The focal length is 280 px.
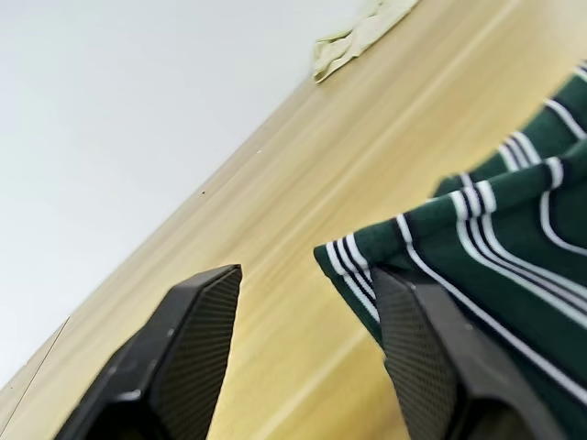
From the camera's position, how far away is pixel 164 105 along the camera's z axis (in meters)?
0.521

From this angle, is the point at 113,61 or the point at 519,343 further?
the point at 113,61

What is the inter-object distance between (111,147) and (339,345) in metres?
0.573

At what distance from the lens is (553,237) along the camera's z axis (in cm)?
9.4

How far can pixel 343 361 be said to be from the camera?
126 mm

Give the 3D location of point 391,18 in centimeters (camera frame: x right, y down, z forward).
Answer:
(15.0, -35.9, 45.2)

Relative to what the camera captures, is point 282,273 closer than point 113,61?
Yes

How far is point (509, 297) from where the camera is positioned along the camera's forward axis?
9.2 cm

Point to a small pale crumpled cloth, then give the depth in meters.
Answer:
(358, 37), 0.492 meters

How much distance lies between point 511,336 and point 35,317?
79.0cm

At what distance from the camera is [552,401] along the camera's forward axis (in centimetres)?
7.3

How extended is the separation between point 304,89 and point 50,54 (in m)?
0.431

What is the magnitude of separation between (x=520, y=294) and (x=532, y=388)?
1.13 inches

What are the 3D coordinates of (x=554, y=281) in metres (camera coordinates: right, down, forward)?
(0.082, 0.014, 0.089)

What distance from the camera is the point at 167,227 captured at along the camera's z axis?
57.3 centimetres

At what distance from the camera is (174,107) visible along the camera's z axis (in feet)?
1.732

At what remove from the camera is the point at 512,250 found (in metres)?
0.095

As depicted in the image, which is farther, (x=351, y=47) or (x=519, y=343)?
(x=351, y=47)
